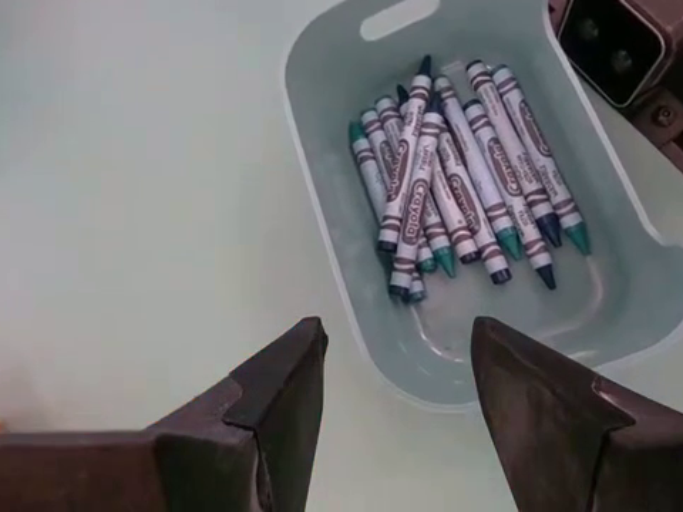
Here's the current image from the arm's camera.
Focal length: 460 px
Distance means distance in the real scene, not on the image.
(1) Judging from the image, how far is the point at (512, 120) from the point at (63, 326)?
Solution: roughly 0.254 m
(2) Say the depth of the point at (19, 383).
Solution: roughly 0.258 m
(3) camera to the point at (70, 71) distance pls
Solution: roughly 0.290 m
